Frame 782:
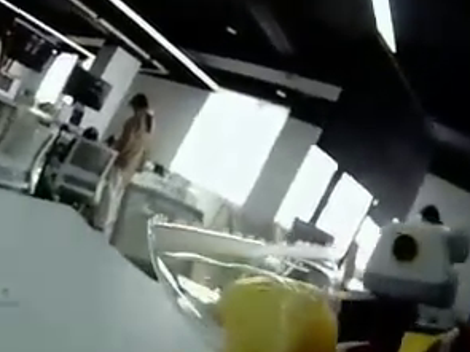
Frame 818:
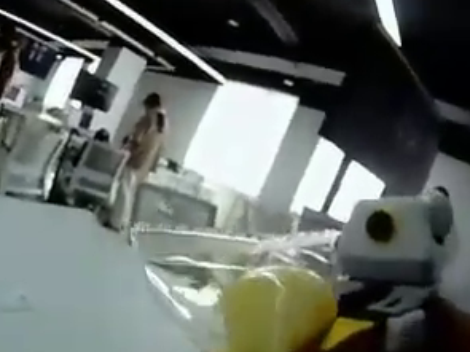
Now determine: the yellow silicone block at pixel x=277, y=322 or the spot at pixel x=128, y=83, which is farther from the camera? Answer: the spot at pixel x=128, y=83
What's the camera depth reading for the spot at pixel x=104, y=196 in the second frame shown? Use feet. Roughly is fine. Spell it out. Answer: nine feet
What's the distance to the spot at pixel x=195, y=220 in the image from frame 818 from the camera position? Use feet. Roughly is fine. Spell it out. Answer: five feet
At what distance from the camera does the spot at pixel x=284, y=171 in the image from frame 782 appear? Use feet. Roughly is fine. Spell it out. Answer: thirteen feet
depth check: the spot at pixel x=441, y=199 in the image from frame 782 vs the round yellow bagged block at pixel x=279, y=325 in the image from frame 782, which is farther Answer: the spot at pixel x=441, y=199 in the image from frame 782
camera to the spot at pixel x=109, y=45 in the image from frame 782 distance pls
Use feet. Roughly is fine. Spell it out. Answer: sixteen feet
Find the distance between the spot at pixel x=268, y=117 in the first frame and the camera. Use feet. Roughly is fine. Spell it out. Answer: fourteen feet
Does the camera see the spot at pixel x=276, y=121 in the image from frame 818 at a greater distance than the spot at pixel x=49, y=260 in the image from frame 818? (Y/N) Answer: Y
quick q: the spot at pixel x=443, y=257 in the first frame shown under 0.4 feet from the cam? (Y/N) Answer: N
